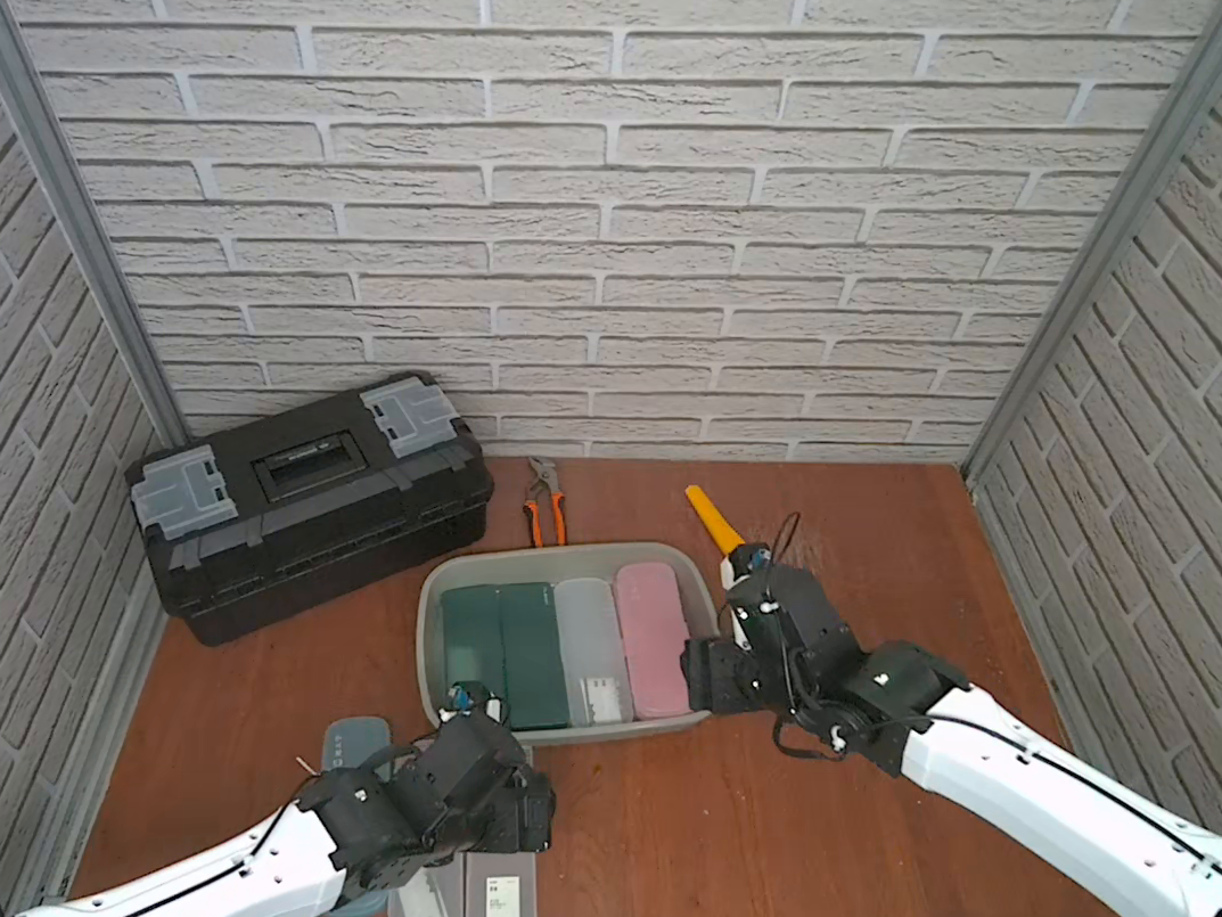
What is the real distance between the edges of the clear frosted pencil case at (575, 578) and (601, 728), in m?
0.202
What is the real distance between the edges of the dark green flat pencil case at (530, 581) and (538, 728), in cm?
19.8
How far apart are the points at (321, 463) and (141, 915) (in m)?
0.616
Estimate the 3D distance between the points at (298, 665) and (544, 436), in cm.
48.4
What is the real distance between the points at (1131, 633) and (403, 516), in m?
0.855
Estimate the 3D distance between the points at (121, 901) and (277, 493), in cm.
55.8
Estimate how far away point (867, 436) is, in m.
1.239
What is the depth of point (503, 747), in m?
0.630
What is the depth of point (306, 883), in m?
0.521
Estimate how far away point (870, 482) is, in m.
1.230
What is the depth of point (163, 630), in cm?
105.4
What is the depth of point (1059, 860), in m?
0.487
